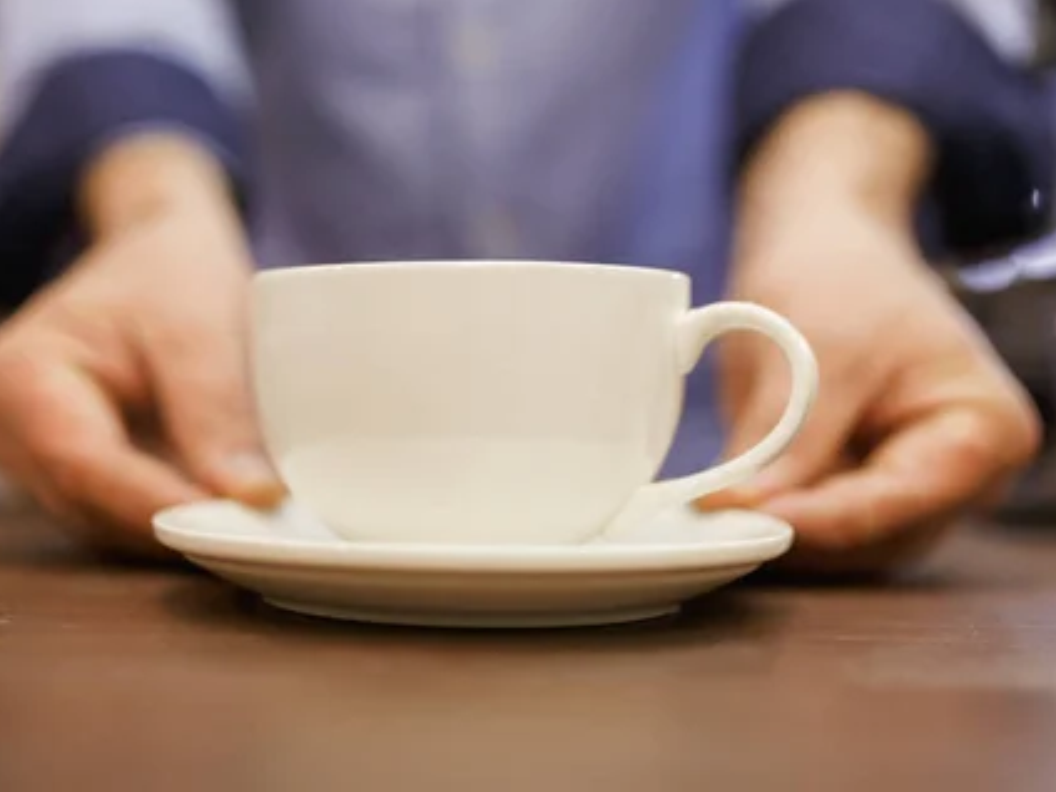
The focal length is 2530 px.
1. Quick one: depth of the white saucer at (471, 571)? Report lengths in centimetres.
55.1 centimetres
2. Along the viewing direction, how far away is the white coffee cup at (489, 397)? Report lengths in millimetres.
594 millimetres
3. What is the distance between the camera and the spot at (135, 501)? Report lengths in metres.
0.676 metres
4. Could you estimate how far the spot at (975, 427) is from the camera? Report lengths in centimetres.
68.4 centimetres
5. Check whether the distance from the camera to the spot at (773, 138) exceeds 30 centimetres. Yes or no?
Yes
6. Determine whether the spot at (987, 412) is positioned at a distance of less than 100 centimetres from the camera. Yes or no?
Yes
